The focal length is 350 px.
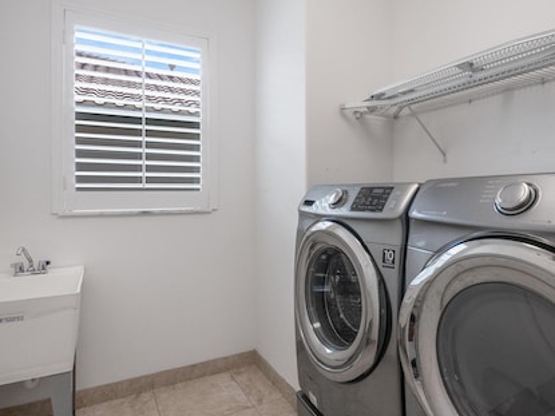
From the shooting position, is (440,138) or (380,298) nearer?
(380,298)

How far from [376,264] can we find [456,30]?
128 cm

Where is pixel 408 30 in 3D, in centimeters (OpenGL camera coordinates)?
(74, 100, -187)

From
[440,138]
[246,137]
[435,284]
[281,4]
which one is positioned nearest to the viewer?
[435,284]

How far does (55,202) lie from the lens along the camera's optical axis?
200 cm

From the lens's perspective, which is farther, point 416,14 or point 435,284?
point 416,14

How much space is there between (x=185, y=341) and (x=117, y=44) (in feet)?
5.99

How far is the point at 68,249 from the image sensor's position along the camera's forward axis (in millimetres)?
2049

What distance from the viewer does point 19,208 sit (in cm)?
195

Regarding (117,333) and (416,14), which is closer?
(416,14)

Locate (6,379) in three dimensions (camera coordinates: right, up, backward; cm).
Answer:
(-105, -66, -154)

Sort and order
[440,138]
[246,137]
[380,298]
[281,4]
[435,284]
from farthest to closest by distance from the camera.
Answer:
[246,137] > [281,4] > [440,138] > [380,298] > [435,284]

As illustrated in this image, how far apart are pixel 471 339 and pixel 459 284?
0.50 ft

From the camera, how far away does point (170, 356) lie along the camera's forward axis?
7.57 feet

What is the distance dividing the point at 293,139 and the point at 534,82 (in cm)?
112

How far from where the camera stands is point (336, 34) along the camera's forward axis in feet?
5.98

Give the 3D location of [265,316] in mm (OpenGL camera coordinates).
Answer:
(-60, -685, -2324)

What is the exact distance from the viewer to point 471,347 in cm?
86

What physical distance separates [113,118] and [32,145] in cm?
41

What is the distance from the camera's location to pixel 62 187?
79.2 inches

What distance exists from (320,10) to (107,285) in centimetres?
192

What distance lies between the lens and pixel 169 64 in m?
2.19

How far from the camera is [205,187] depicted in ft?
7.59
